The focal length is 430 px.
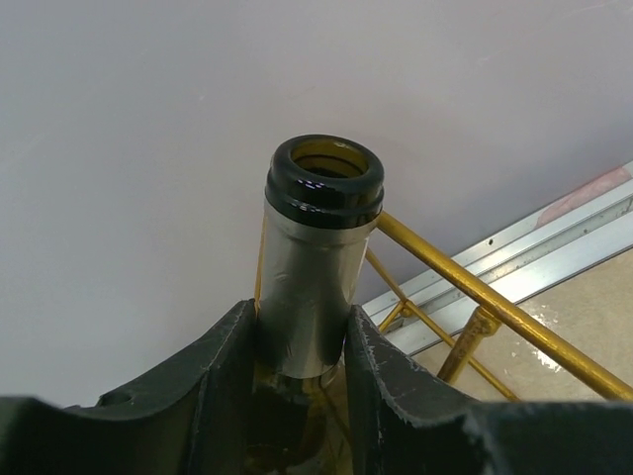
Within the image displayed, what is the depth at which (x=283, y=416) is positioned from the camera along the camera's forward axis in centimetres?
14.6

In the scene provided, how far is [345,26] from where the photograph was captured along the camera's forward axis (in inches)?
5.47

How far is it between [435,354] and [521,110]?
0.537 feet

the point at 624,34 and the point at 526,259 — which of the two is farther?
the point at 526,259

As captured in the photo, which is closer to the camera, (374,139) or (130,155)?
(130,155)

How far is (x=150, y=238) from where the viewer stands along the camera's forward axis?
0.192 metres

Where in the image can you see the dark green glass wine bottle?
(322, 247)

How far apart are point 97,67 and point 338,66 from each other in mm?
77

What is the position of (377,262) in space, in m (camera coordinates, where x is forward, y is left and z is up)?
(0.303, -0.043, -0.018)

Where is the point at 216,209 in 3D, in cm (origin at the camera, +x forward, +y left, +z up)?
(19.1, 4.5, 1.3)

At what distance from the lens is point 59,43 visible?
113mm

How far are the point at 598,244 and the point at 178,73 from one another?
0.885ft

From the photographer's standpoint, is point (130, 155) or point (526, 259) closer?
point (130, 155)

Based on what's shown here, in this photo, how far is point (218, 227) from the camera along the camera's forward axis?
0.660ft

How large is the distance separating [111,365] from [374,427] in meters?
0.271

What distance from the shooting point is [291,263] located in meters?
0.114

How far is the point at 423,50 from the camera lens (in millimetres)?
158

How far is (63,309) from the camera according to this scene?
21.5cm
